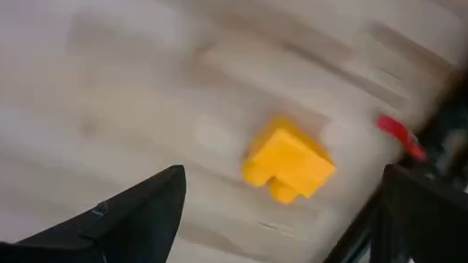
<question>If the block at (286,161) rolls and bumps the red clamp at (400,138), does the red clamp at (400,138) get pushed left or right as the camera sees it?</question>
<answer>right</answer>
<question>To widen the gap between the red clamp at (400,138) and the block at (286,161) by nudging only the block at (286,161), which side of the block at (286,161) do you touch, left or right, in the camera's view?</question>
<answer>right</answer>
